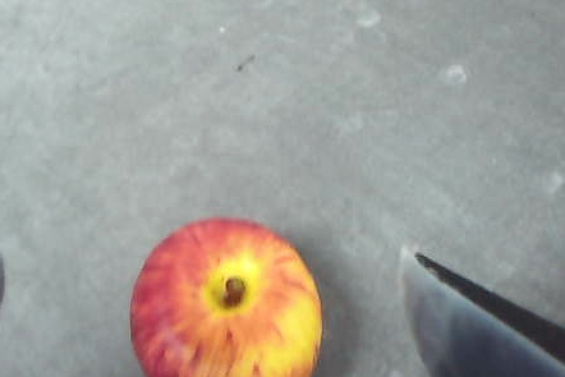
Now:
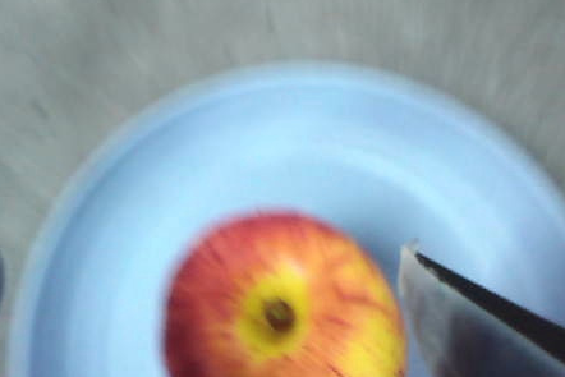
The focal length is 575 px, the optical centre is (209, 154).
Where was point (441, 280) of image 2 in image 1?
on the gripper
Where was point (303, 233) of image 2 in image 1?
moved
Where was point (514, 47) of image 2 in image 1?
out of view
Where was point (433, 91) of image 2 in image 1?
out of view
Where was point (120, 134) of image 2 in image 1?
out of view
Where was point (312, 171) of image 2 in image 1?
out of view
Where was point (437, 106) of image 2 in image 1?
out of view
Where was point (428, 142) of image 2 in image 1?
out of view
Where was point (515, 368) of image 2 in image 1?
on the gripper
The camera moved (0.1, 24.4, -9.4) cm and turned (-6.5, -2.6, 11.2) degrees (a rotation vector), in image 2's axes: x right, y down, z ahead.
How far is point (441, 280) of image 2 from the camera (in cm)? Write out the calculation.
Same point in image 1: it moves with the camera, so can't triangulate
Depth by eye ≈ 11.6 cm
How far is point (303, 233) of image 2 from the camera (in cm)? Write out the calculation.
Same point in image 1: it moved, so can't triangulate
Depth by eye ≈ 15.7 cm
